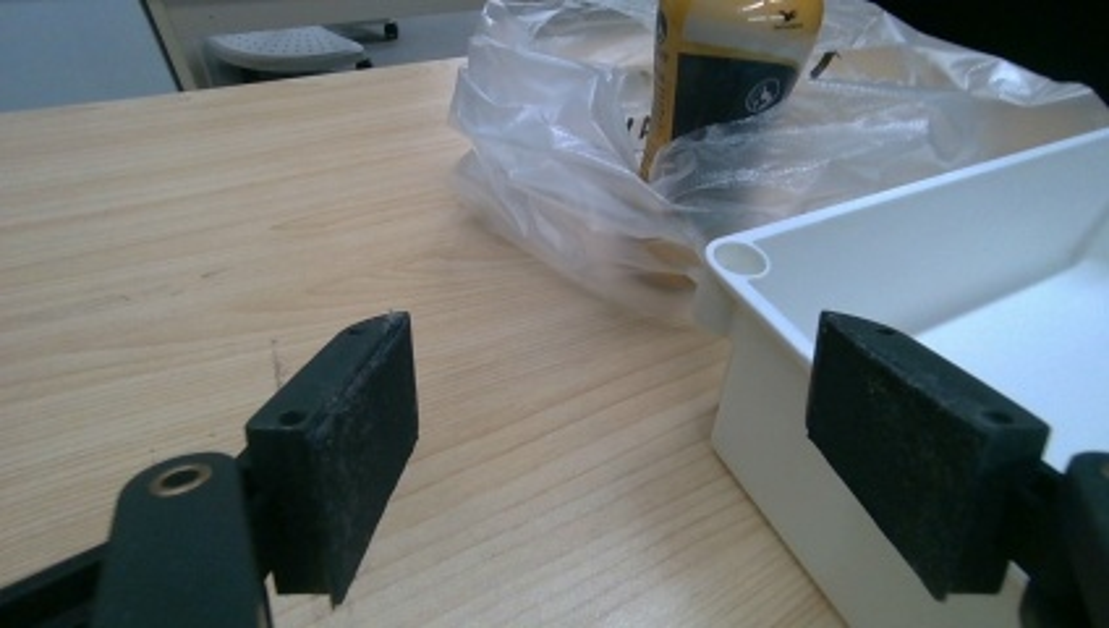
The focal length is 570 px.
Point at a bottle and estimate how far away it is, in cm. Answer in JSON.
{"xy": [733, 45], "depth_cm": 19.2}
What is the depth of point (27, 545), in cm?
17.4
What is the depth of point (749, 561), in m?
0.184
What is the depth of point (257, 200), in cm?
30.4
